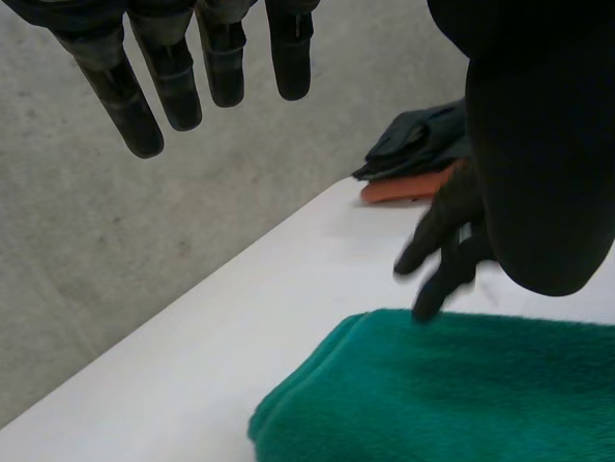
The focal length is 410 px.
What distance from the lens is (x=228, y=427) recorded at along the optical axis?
13.72 inches

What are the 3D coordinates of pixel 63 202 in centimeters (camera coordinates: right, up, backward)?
(-36.0, 4.2, -59.0)

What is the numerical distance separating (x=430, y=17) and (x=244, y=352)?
4.210ft

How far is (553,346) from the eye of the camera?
0.855 feet

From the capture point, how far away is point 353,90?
41.19 inches

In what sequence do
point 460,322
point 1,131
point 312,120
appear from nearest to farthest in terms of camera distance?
point 460,322 < point 1,131 < point 312,120

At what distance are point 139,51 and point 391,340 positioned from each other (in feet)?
2.05

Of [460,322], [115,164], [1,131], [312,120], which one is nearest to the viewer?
[460,322]

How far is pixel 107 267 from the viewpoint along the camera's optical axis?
2.062 ft

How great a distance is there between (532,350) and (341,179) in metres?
0.77

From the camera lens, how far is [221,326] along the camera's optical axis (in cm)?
53.0

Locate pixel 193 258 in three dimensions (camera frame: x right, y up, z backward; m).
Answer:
(-0.206, -0.050, -0.729)

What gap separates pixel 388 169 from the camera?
632mm

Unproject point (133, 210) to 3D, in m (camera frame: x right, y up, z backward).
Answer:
(-0.285, 0.033, -0.659)

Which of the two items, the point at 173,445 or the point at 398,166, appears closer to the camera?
the point at 173,445

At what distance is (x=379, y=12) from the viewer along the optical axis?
112.9cm

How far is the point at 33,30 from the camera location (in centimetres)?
57.1

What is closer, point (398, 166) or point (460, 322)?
point (460, 322)

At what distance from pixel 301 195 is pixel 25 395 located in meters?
0.61

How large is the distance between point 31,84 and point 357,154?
71.2 cm

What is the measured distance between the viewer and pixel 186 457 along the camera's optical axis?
1.103 feet

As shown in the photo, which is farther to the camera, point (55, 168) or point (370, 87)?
point (370, 87)

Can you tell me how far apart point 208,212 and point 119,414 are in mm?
396
